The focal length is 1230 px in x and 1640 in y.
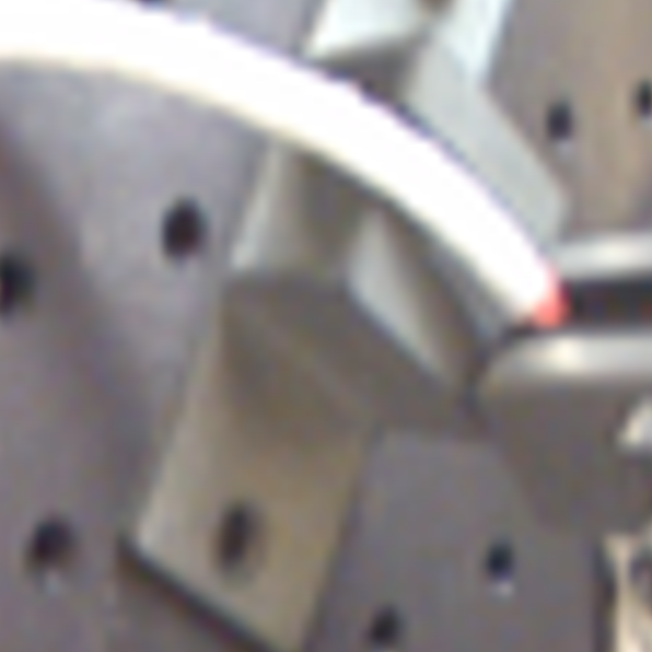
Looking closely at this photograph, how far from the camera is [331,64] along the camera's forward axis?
155 mm

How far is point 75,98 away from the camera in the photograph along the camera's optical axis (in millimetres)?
142

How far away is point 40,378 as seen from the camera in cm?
14.0

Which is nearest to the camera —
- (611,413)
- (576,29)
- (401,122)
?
(611,413)

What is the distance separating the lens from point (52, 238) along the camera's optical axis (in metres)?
0.140

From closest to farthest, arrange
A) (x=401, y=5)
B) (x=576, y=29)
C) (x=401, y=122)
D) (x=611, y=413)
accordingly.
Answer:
(x=611, y=413)
(x=401, y=122)
(x=401, y=5)
(x=576, y=29)

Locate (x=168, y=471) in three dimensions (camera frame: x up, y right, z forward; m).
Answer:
(-0.013, -0.019, 0.147)

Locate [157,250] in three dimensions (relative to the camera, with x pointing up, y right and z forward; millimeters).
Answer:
(7, -21, 150)

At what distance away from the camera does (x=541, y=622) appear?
195 millimetres

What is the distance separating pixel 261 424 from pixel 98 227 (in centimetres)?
2.9

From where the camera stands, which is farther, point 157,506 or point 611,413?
point 157,506

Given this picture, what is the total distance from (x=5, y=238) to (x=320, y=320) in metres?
0.037

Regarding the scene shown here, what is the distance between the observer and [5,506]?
13.7 centimetres

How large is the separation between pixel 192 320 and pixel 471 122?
0.129ft

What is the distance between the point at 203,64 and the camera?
0.417 ft

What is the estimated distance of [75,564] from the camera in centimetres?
14.3

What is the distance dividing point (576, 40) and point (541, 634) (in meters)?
0.074

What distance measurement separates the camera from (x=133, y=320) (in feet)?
0.484

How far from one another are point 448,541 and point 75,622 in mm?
62

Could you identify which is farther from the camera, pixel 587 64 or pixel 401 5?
pixel 587 64

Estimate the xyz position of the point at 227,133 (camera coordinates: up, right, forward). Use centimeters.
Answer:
(1.8, -1.3, 15.6)
